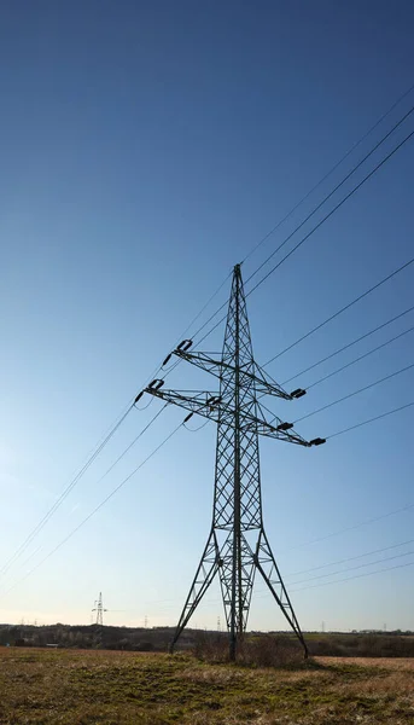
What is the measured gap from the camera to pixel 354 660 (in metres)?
30.6

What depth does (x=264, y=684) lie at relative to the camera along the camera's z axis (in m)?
19.9

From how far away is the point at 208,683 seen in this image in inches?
820

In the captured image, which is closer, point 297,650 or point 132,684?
point 132,684

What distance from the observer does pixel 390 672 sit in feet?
77.4

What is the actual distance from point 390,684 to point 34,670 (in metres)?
15.6

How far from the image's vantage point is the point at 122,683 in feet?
68.1

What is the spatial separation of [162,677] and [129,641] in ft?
209

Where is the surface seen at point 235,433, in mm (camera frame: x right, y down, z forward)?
(1651, 4024, 30172)

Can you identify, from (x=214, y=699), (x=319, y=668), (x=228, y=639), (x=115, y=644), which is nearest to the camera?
(x=214, y=699)

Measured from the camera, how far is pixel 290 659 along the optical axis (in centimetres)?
2686

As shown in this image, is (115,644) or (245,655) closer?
(245,655)

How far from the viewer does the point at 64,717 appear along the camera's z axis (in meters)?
14.9

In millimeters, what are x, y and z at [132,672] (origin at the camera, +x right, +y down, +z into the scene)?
(-3260, 13486, 23062)

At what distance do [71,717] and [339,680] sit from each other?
11.2m

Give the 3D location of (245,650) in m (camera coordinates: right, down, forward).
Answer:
(1.98, 14.74, 27.11)

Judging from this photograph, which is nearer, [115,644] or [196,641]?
[196,641]

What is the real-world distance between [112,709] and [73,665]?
10676mm

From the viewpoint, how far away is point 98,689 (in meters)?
19.4

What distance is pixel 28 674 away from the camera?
2275cm

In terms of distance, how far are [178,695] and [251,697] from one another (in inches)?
109

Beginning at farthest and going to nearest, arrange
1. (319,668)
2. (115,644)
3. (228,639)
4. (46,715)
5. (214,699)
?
(115,644)
(228,639)
(319,668)
(214,699)
(46,715)

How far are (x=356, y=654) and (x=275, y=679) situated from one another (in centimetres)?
3863
